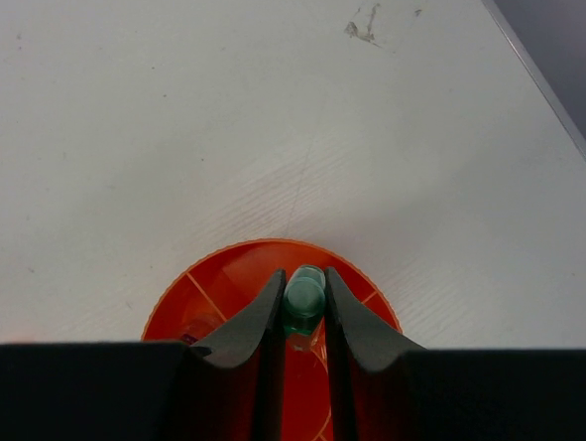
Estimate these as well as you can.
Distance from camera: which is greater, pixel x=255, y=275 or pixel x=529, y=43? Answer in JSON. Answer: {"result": "pixel x=529, y=43"}
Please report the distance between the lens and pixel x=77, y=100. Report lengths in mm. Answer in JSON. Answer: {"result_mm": 312}
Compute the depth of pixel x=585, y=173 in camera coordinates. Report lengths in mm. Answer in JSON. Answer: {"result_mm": 304}
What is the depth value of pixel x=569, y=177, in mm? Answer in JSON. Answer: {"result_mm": 304}
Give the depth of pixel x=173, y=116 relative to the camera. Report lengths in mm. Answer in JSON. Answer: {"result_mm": 311}
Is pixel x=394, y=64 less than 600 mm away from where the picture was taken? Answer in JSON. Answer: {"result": true}
